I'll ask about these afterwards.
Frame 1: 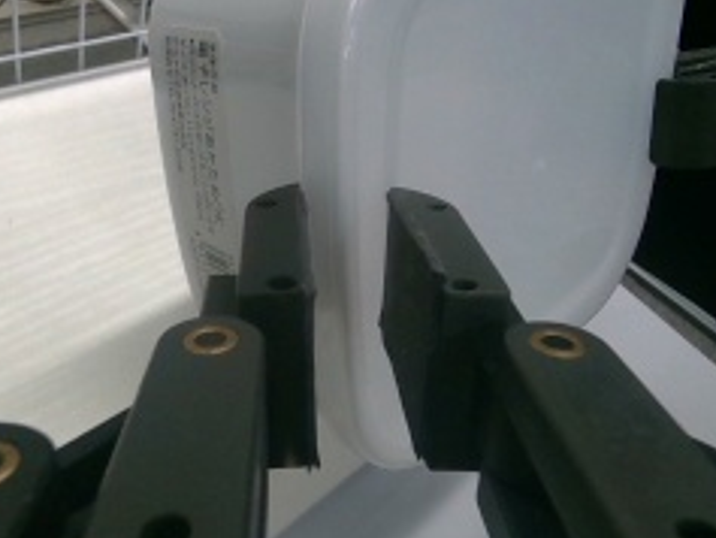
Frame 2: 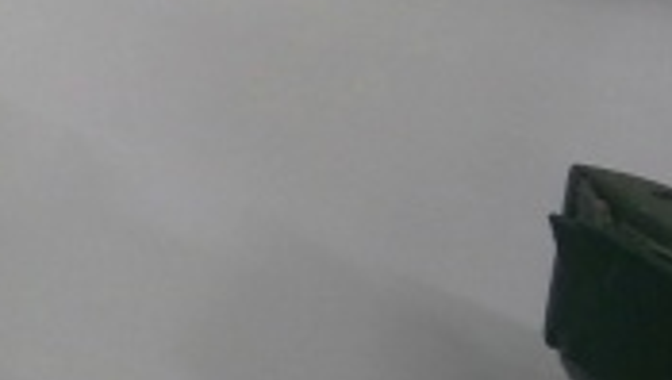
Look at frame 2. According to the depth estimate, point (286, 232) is 14.1 cm from the camera.
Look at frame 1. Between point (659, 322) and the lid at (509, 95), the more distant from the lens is point (659, 322).
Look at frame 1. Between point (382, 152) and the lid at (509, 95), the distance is 5.9 cm.
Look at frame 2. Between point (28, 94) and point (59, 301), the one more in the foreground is point (59, 301).
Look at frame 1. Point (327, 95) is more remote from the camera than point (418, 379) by 2.4 cm.
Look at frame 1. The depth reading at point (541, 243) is 19.6 cm.
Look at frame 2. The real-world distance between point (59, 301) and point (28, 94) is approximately 4.6 cm.
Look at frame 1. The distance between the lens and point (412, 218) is 10.2 cm.
